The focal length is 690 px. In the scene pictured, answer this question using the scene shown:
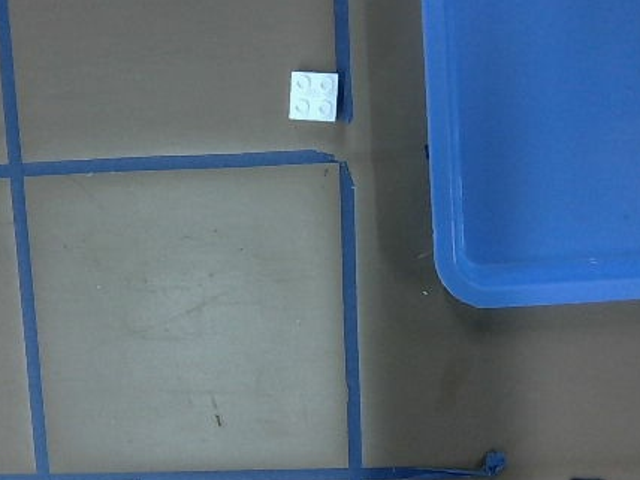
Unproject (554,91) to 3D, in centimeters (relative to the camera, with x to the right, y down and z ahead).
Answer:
(16.2, -10.3, 48.5)

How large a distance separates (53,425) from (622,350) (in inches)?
16.93

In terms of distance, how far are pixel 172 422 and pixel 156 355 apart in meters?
0.05

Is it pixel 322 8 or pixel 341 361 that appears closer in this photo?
pixel 322 8

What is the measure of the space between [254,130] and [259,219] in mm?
64

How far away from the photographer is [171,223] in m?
0.51

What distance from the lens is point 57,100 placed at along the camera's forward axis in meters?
0.50

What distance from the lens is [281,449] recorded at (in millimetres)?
526

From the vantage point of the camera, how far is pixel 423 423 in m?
0.52

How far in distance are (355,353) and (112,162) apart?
8.92 inches

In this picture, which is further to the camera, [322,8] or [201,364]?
[201,364]

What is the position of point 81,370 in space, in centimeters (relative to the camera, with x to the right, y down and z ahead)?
(-18.1, 9.9, 52.2)

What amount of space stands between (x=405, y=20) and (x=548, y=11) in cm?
9.7

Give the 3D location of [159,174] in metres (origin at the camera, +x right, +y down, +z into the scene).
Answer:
(-0.117, -0.048, 0.502)

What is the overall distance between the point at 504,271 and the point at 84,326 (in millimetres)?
312

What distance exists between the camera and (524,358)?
1.681 ft

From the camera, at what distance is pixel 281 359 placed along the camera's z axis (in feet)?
1.70

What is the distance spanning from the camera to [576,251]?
0.50m

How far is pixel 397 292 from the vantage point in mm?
509

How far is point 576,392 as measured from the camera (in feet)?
1.69
